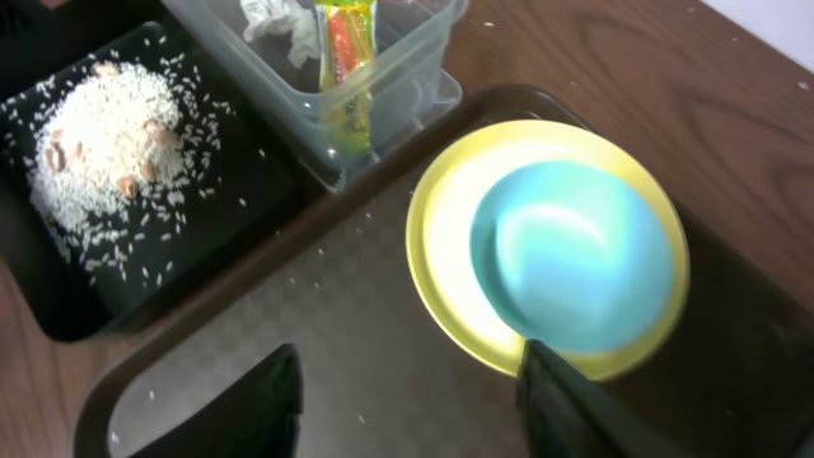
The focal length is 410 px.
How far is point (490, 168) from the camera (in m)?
0.311
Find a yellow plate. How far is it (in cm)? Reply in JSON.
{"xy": [510, 145], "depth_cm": 31.3}
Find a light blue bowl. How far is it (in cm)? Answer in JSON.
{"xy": [569, 247], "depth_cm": 28.9}
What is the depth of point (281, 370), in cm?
8.1
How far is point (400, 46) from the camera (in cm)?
23.5
